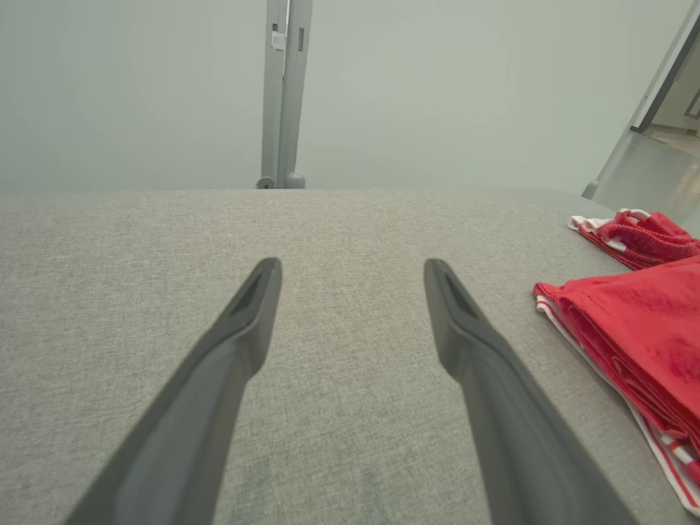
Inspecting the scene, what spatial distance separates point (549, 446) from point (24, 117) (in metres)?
0.67

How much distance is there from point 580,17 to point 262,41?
2.000 feet

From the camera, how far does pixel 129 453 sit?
5.7 centimetres

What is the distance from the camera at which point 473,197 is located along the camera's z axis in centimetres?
42.8

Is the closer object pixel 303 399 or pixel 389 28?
pixel 303 399

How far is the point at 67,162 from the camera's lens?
51.7cm

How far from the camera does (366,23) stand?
0.54 m

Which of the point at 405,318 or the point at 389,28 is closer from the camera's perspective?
the point at 405,318

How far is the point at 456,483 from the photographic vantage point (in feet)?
0.53

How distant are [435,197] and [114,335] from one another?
0.34 metres

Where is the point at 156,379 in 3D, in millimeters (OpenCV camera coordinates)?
(-93, 56, 169)

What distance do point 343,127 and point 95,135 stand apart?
392mm

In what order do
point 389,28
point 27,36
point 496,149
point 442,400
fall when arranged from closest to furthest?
point 442,400
point 27,36
point 389,28
point 496,149

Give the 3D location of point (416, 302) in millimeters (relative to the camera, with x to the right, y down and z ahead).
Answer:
(46, 28, 249)

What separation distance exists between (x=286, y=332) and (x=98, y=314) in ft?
0.34

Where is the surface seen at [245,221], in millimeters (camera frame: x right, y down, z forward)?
(-86, -34, 291)

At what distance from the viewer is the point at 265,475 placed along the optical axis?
0.485ft

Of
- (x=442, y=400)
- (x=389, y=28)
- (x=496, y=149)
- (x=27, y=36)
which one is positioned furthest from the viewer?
(x=496, y=149)

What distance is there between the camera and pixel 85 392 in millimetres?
157

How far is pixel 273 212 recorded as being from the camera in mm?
310

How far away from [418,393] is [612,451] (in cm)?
10.6

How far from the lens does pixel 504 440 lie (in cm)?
6.6

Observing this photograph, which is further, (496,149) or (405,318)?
(496,149)
